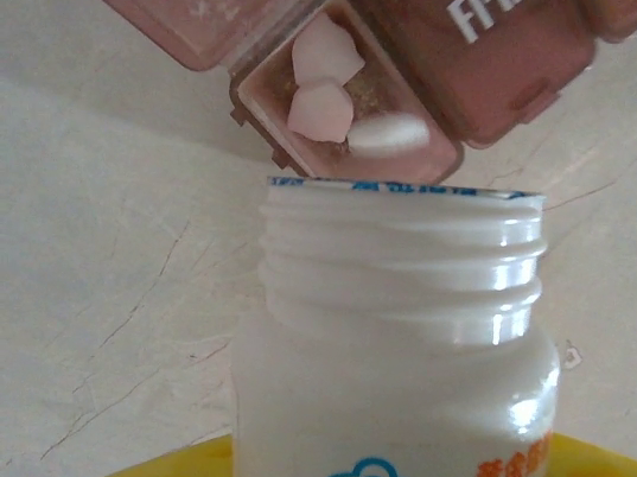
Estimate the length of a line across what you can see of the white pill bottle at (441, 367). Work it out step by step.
Real size ~ 4.3 cm
Opposite edges: (233, 367), (559, 367)
Size in pixels = 559 - 233 = 326 px
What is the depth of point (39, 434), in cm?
13.1
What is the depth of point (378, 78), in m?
0.08
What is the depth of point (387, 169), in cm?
8.8
